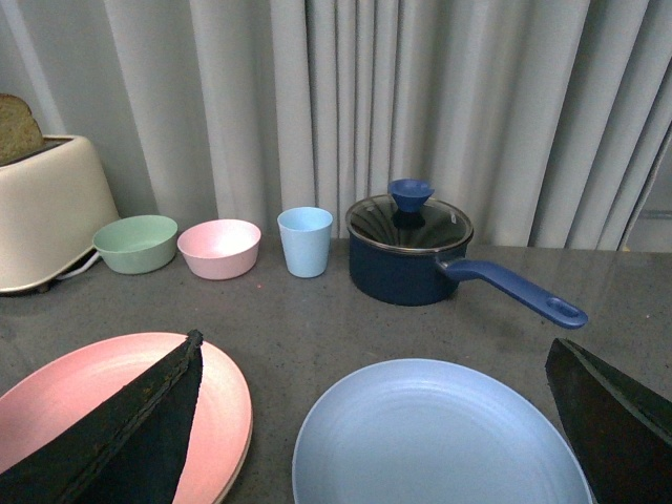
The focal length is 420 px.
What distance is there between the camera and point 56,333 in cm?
50.9

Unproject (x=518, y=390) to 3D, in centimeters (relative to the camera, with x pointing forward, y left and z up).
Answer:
(42.9, -18.7, -13.7)

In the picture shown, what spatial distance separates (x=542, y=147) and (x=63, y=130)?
2.400 feet

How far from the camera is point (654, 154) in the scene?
605 millimetres

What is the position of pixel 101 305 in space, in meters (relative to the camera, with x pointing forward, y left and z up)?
(0.563, 0.318, -0.065)

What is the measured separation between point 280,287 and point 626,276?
523mm

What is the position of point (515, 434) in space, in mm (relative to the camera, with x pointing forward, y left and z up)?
(372, -160, -159)

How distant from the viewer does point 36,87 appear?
61.3 centimetres

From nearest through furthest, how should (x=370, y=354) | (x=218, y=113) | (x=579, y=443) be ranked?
(x=579, y=443) < (x=370, y=354) < (x=218, y=113)

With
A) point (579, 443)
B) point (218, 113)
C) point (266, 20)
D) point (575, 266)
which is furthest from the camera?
point (575, 266)

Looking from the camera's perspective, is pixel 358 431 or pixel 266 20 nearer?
pixel 358 431

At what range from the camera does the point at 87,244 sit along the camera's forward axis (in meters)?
0.644

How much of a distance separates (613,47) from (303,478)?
24.48 inches

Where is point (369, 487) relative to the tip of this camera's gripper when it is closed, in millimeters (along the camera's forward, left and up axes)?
(231, -18, -161)

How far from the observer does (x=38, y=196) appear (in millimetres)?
552

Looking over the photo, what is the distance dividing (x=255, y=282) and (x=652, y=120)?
609 mm

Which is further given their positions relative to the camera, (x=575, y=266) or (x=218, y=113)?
(x=575, y=266)

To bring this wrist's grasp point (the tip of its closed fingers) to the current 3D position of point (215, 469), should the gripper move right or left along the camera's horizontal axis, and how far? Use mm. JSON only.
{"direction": "left", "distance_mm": 106}

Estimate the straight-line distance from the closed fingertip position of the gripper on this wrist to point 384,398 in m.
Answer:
0.330

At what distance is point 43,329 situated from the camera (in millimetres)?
515

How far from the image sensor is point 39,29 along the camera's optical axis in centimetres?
57.5

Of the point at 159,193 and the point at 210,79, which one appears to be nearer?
the point at 210,79

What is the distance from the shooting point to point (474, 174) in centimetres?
68.2

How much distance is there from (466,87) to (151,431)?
62.4 centimetres

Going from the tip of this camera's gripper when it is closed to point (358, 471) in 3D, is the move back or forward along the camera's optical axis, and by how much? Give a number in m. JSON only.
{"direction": "forward", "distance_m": 0.242}

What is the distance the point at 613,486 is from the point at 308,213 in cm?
59.3

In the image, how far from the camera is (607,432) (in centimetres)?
8.0
